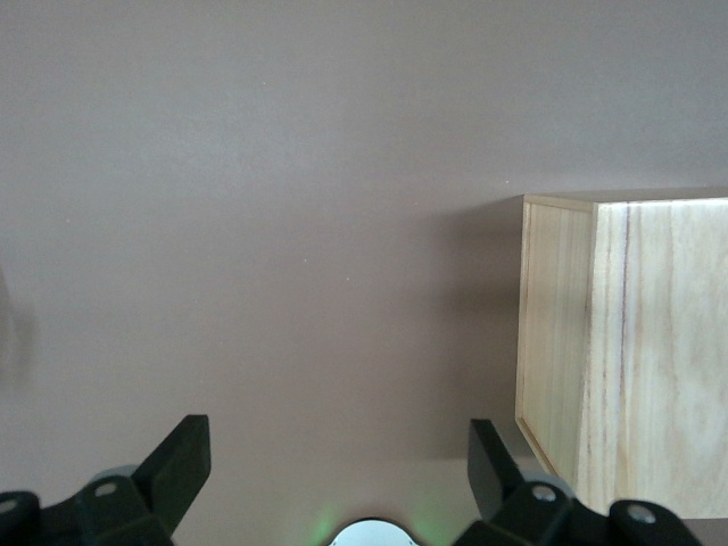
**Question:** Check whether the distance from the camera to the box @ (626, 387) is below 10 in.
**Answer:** No

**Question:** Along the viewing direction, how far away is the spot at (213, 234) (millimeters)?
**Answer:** 625 mm

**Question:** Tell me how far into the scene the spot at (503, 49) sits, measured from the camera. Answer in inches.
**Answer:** 22.3 in

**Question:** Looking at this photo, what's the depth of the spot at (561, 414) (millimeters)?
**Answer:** 505 mm

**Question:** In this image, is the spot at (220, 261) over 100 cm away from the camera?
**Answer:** No

